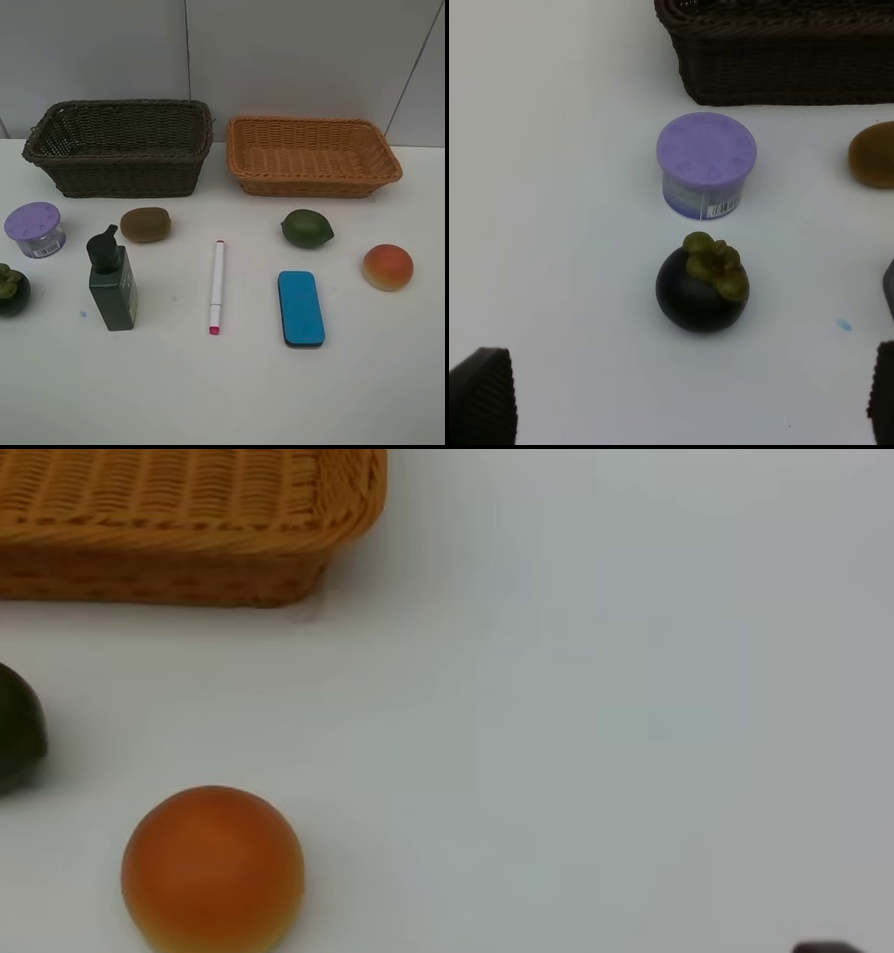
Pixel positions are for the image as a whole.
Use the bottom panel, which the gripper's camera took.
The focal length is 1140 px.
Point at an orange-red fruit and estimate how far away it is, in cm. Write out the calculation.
Location: (215, 875)
Opposite edges: (132, 920), (297, 837)
Size in pixels = √((297 − 132)² + (920 − 837)²) = 185 px
Actual size ≈ 6.5 cm
Depth = focal length × actual size / size in pixels = 1140 × 6.5 / 185 = 40.1 cm
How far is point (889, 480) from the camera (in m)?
0.634
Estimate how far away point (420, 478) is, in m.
0.627
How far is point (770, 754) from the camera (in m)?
0.497
